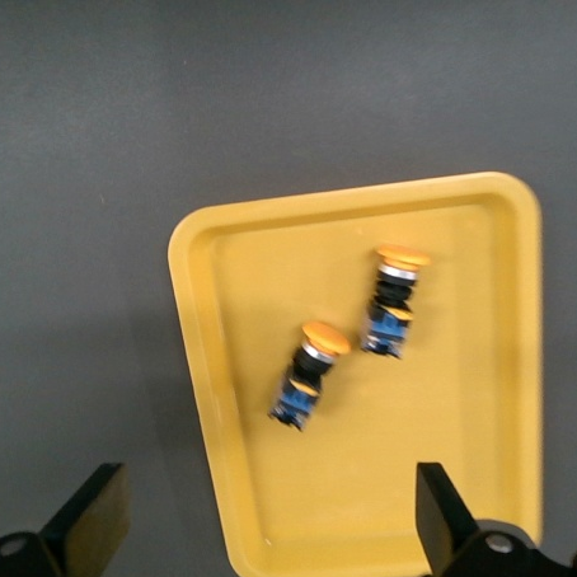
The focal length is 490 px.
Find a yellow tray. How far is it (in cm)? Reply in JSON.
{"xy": [318, 502], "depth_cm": 43.9}
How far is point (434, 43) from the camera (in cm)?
34.1
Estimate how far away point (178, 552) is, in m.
0.460
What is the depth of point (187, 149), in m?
0.366
